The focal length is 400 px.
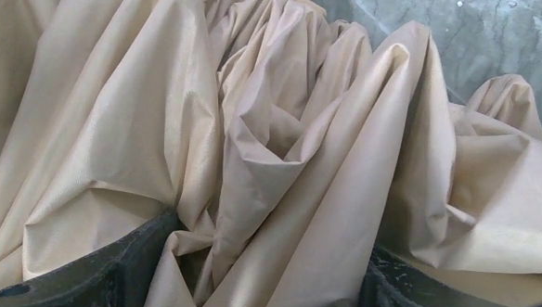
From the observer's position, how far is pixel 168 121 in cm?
12.2

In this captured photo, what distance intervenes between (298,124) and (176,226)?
53 mm

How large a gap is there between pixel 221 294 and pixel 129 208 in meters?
0.04

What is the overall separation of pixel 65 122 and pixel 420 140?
104 mm

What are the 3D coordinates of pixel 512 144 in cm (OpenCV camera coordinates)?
(6.8, -0.3, 11.3)

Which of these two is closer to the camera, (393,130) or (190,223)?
(393,130)

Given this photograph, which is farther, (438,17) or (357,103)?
(438,17)

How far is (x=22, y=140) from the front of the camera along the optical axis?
0.410ft

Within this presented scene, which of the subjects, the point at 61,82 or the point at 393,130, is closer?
the point at 393,130

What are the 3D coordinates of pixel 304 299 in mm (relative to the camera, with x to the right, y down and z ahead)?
(8, 35, 96)

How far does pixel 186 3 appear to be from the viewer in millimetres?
121

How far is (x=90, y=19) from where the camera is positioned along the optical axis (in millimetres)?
126

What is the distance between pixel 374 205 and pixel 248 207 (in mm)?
33

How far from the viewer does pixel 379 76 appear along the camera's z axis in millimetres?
109

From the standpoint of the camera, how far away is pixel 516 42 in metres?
0.15

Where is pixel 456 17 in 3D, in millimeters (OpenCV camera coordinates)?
(71, -52, 156)

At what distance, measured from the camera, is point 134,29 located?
4.80 inches

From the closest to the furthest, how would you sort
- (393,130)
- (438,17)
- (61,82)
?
(393,130)
(61,82)
(438,17)

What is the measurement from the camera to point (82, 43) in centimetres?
12.5

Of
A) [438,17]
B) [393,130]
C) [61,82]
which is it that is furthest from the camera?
[438,17]

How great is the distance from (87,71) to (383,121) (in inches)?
3.40

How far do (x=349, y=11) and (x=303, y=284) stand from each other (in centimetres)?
11.3

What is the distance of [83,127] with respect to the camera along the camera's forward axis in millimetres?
115
